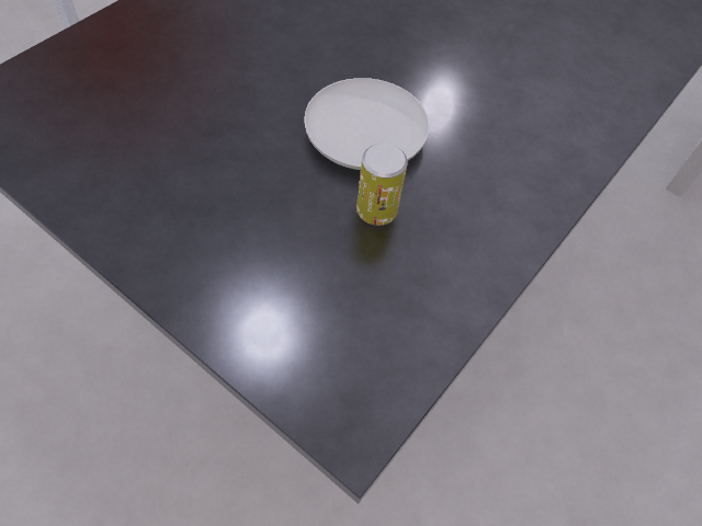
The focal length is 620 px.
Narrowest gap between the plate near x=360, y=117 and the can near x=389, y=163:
3.4 cm
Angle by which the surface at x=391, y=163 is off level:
0 deg
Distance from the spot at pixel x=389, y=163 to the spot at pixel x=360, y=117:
24.8 cm
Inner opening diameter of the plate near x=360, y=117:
21.2 cm
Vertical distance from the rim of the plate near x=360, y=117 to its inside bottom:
2.4 cm
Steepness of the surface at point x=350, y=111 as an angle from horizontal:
0 deg
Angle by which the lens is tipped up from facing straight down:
33 deg
